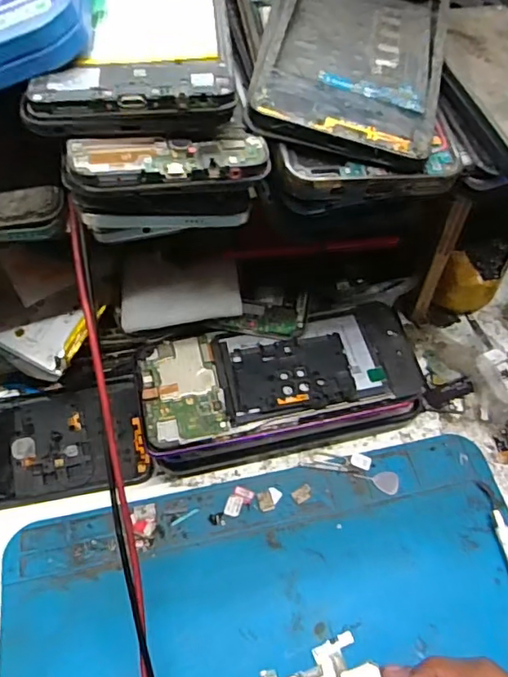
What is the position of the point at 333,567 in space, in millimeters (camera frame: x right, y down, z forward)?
(46, 132, 300)

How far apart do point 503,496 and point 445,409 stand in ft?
0.220

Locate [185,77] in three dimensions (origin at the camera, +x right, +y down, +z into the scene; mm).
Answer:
(-24, -92, 199)

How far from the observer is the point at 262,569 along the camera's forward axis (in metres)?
0.300

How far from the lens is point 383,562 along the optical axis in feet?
0.989

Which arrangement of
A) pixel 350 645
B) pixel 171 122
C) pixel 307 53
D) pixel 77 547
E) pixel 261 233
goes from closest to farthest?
pixel 171 122 → pixel 307 53 → pixel 350 645 → pixel 77 547 → pixel 261 233

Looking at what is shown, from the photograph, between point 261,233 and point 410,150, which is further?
point 261,233

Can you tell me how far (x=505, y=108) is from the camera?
0.253 metres

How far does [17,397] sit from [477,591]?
313mm

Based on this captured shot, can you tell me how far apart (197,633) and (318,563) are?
7.6 centimetres

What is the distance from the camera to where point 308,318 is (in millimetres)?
339

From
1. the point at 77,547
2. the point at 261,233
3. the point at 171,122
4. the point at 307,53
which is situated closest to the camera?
the point at 171,122

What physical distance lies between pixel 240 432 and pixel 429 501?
12.7 centimetres

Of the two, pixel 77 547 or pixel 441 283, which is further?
pixel 441 283

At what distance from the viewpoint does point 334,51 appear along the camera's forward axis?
0.795 ft

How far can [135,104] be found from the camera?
7.66 inches

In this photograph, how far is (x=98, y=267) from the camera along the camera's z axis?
13.76 inches

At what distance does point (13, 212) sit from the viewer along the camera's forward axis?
9.80 inches

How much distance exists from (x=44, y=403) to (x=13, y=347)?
0.155ft

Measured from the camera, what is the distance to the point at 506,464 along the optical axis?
33.5 cm

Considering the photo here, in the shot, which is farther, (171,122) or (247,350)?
(247,350)

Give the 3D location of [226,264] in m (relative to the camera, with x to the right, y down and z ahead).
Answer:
(-0.016, -0.045, 0.338)

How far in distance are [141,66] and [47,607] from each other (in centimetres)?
27.1
